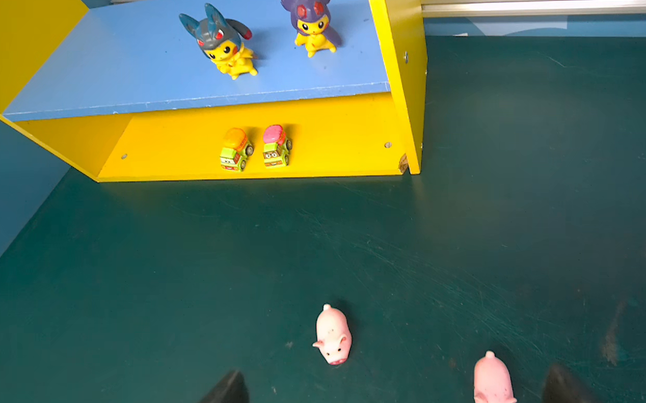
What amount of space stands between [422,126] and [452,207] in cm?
11.9

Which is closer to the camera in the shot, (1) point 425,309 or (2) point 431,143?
(1) point 425,309

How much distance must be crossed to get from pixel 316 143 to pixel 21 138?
1.492 ft

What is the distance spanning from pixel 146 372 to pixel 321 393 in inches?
8.06

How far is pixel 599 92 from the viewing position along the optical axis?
1.274ft

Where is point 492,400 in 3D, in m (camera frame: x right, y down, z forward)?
(0.139, 0.153, 0.270)

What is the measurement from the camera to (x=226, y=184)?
52.8 centimetres

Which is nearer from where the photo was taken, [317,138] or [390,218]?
[390,218]

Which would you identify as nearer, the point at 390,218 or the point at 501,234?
the point at 501,234

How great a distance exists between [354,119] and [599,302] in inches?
13.96

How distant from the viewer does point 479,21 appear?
489 millimetres

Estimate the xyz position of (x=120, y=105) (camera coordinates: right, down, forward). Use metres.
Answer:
(-0.224, -0.103, 0.441)

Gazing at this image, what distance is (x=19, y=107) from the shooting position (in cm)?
49.9

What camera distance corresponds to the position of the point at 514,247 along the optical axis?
1.118ft

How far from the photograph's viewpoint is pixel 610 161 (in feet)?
1.13

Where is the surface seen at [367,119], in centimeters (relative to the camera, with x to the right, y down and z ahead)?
(6.5, -10.9, 48.5)

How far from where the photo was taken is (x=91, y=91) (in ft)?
1.55

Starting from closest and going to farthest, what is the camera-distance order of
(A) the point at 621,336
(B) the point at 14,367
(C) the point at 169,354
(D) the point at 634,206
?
(A) the point at 621,336, (D) the point at 634,206, (C) the point at 169,354, (B) the point at 14,367

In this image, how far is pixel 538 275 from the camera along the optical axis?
1.048ft

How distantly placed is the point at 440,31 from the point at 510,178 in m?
0.27

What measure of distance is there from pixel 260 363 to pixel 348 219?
0.17 m

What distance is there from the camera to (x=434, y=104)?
1.539ft

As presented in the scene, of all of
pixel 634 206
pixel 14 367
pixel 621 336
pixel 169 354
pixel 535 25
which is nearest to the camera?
pixel 621 336
